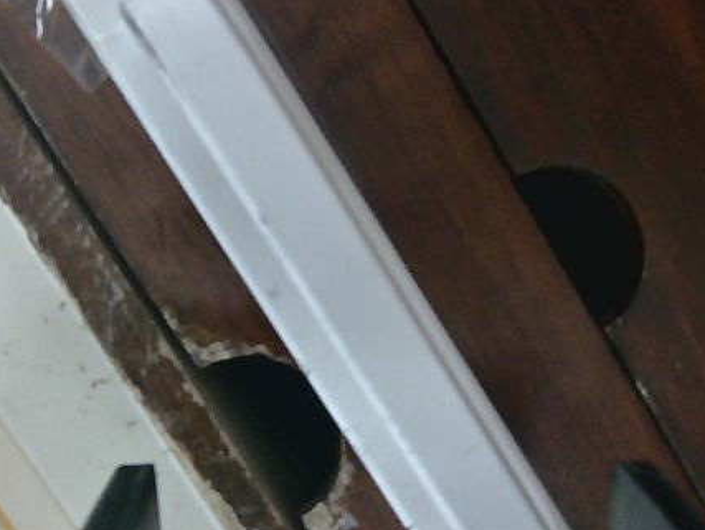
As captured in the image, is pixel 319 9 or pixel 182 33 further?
pixel 319 9

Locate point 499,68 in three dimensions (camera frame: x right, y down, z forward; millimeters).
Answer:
(31, -42, 166)

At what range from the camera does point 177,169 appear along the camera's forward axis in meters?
0.144

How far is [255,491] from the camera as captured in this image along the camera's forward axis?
161 mm

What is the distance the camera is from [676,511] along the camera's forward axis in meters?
0.122

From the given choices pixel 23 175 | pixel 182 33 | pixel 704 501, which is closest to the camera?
pixel 182 33

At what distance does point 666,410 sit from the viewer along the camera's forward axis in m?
0.176

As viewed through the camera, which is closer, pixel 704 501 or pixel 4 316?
pixel 4 316

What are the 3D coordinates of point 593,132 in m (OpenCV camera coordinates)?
(0.052, -0.029, 0.170)

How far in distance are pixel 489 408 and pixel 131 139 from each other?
0.088m

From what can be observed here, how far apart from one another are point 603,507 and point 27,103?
0.492ft

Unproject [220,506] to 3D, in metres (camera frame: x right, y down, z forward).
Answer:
(-0.028, 0.051, 0.162)

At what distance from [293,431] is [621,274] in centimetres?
8.0

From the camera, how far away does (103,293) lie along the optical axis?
15.5 cm

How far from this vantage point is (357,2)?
0.524ft

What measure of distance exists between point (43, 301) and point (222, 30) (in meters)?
0.069

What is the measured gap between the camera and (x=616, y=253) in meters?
0.173

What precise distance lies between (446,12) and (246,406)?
0.306 feet

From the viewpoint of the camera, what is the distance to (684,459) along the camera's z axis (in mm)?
178

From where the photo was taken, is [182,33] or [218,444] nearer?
[182,33]

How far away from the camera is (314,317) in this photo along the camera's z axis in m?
0.139

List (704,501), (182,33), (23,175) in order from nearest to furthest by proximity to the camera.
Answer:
(182,33), (23,175), (704,501)

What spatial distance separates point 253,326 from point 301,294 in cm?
2.5
